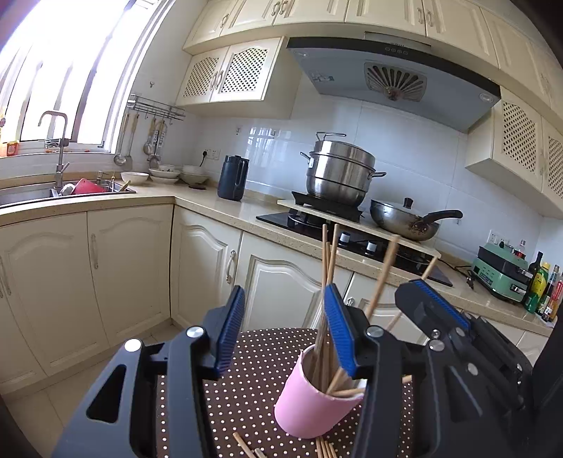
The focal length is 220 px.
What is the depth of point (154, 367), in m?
0.06
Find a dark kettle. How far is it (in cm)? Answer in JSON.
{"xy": [235, 166], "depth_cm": 103.5}
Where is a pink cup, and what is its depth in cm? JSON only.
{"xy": [305, 412], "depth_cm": 15.7}
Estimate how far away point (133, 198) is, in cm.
68.5
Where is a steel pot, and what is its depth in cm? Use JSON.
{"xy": [341, 171], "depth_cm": 78.1}
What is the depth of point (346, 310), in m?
0.09
